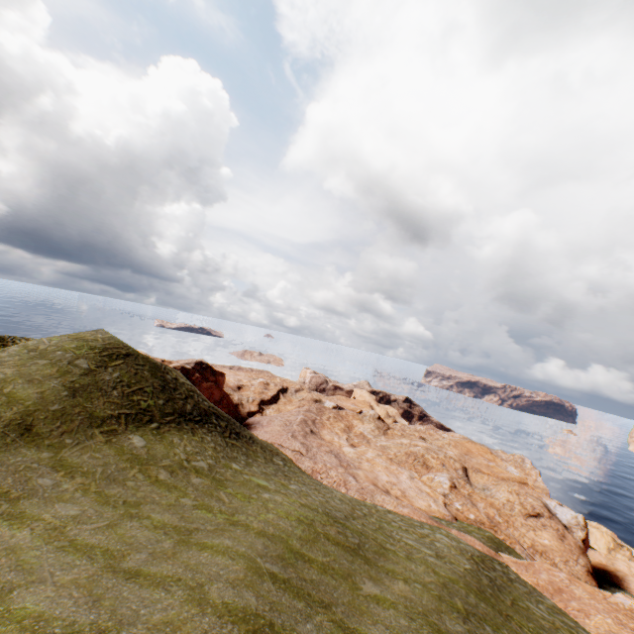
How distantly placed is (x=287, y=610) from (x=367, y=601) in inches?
174

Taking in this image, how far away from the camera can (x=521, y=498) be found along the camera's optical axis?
37406 mm

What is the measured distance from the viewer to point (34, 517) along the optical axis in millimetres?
11453

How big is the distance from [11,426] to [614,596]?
3764cm

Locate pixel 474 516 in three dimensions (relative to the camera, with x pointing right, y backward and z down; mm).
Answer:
(16299, -32906, 20721)

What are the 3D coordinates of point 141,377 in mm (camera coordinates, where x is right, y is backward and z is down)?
(-13477, -24297, 4670)

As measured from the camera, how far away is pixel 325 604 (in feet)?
33.8

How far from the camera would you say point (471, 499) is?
36094mm

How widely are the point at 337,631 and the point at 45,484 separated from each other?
1325cm

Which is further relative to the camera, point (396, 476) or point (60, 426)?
point (396, 476)

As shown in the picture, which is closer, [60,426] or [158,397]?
[60,426]

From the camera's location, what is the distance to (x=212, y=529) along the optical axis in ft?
43.8

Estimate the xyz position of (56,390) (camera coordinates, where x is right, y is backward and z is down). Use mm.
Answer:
(-15881, -19359, 4507)

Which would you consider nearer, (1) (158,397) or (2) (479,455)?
(1) (158,397)

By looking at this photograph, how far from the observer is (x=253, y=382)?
233 ft

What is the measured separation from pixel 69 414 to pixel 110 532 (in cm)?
1016

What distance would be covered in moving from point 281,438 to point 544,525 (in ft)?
101

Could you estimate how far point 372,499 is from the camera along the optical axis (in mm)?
29047

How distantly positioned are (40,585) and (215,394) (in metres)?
40.3

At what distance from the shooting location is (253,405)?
58031 millimetres

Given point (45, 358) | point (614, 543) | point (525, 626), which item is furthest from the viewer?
point (614, 543)

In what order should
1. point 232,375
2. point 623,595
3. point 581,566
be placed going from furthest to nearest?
point 232,375, point 581,566, point 623,595

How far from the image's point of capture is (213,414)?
92.2ft
